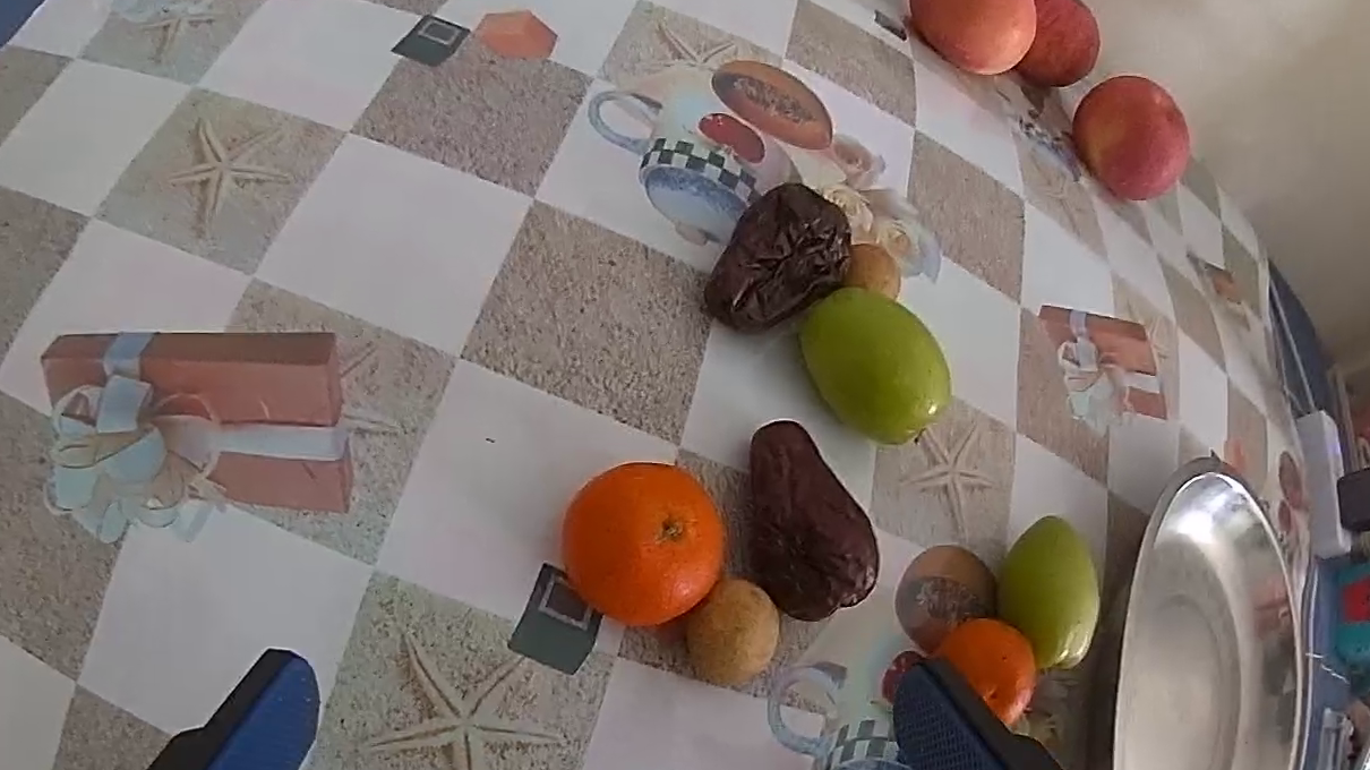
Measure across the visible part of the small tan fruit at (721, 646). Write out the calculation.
Actual size ≈ 2.7 cm
Edges: (696, 674), (768, 597)
Apparent size = √((768 - 696)² + (674 - 597)²) = 105 px
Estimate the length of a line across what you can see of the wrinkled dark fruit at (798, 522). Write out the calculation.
Actual size ≈ 3.2 cm
Edges: (749, 558), (845, 489)
Apparent size = √((845 - 749)² + (558 - 489)²) = 118 px
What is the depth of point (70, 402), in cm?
15.4
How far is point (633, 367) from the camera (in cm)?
20.2
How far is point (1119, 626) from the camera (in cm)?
20.0
